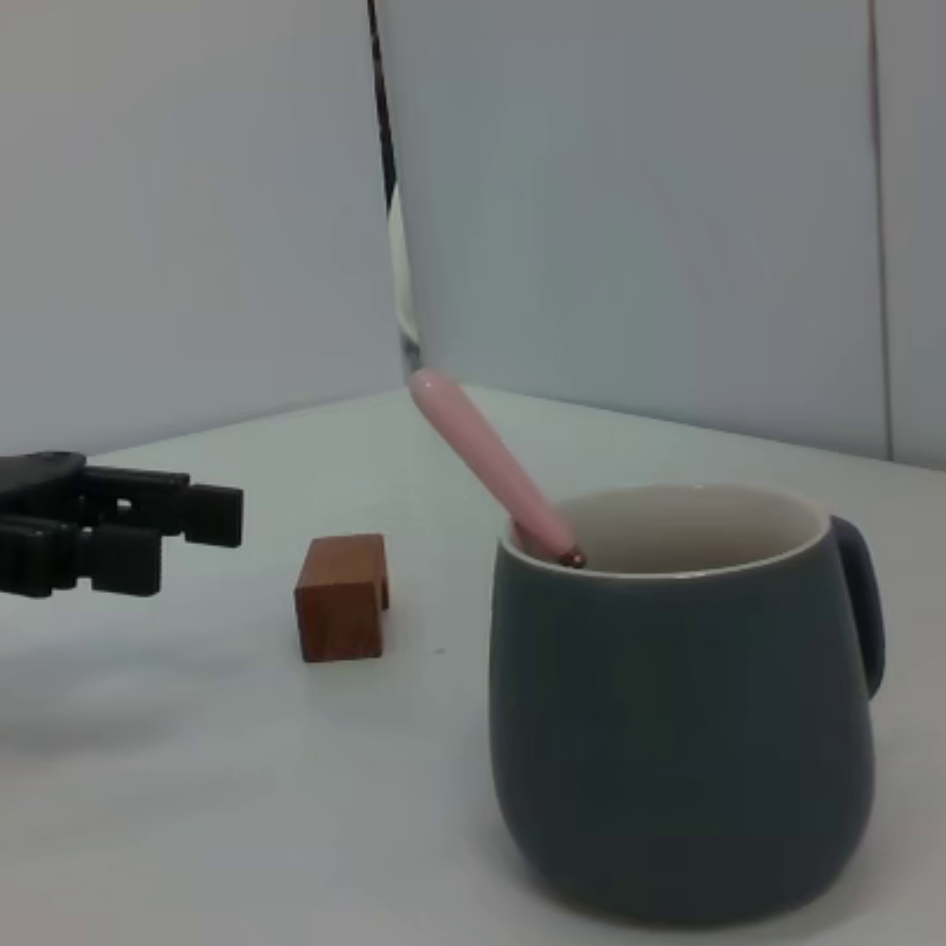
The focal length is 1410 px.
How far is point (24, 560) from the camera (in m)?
0.416
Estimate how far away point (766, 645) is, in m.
0.315
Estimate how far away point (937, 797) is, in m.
0.380
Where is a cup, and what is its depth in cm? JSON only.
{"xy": [687, 682], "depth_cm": 31.3}
